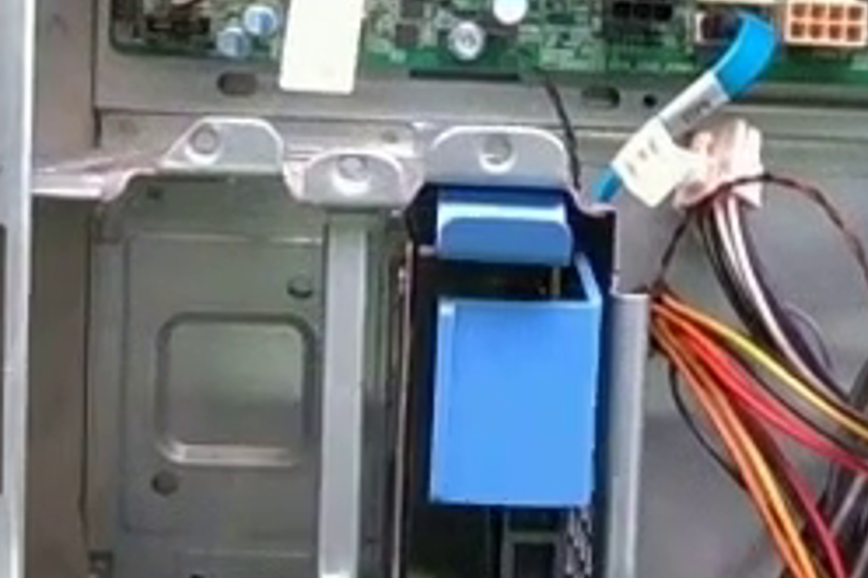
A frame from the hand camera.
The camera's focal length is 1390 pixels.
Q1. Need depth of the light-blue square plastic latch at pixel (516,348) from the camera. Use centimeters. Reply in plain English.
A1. Looking through the camera, the light-blue square plastic latch at pixel (516,348) is about 17 cm away.

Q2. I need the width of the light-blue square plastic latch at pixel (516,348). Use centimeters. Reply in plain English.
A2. The width of the light-blue square plastic latch at pixel (516,348) is 2 cm.

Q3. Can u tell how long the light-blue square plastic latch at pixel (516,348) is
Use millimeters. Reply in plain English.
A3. Measured along its longest side, the light-blue square plastic latch at pixel (516,348) is about 40 mm.

